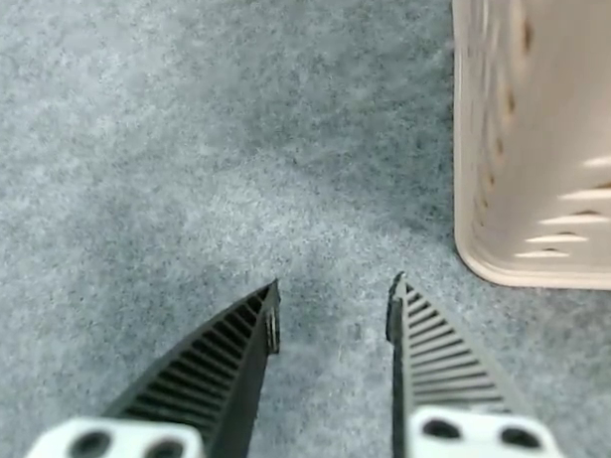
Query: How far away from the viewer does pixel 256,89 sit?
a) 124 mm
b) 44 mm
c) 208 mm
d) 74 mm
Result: c)
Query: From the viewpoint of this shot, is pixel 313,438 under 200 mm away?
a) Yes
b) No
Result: a)
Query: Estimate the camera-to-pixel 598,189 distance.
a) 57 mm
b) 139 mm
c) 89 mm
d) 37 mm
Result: c)
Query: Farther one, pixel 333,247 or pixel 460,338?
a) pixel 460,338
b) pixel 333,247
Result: b)
